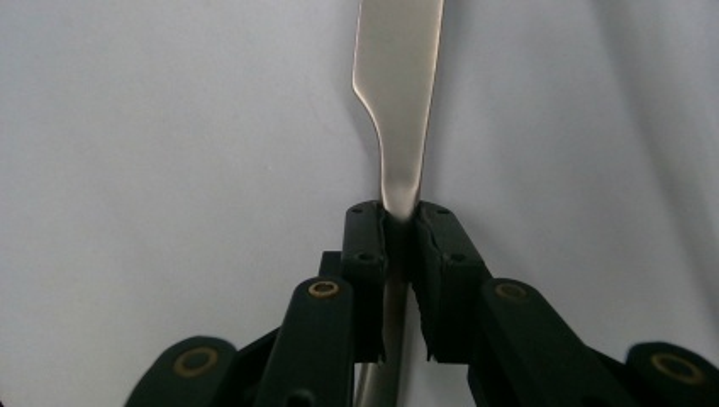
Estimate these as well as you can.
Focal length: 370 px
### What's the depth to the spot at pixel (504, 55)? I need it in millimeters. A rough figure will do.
100 millimetres.

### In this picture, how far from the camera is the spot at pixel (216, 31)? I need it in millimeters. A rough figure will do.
103 millimetres.

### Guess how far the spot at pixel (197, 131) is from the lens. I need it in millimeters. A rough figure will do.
108 millimetres.

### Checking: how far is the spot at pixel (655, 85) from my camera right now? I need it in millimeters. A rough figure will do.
99 millimetres.

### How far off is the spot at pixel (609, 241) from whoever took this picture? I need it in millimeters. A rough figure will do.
108 millimetres.

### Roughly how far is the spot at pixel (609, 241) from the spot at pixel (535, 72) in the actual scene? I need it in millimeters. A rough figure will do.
54 millimetres.

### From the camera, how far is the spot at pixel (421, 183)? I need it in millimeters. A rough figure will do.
89 millimetres.

